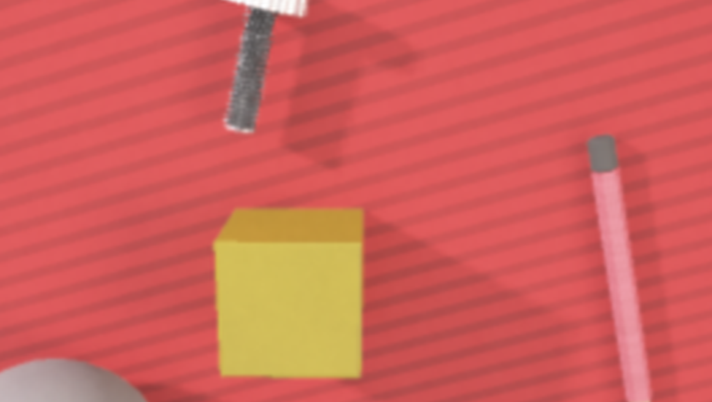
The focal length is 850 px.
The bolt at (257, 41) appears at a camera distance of 9.6 inches.
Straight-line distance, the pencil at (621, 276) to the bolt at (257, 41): 5.2 inches.
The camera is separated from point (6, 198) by 10.7 inches.
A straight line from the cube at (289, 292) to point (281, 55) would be 2.9 inches long.
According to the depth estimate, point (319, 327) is 9.3 inches from the camera.
